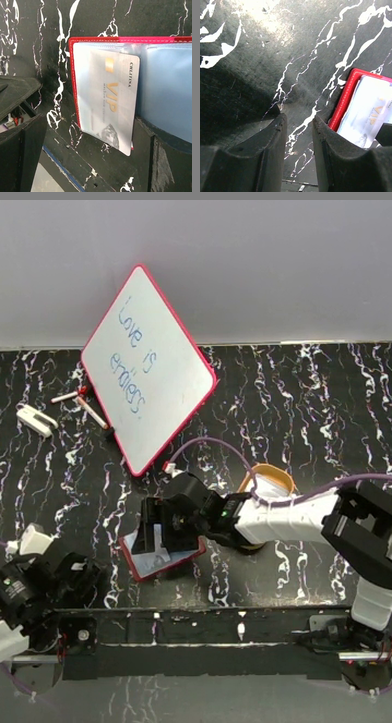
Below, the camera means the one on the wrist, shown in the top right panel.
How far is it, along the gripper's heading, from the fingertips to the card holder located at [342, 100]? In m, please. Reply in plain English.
In the gripper's forward direction, the gap from the tips to the card holder located at [342, 100] measures 0.033 m.

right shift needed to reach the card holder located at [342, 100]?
Yes.

